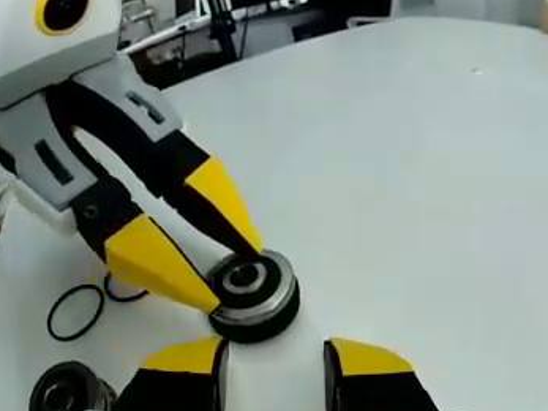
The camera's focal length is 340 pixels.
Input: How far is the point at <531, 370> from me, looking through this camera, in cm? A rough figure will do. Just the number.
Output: 9
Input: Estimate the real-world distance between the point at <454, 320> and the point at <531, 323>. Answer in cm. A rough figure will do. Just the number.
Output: 4
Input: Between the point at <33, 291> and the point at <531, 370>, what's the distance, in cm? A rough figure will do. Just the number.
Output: 28
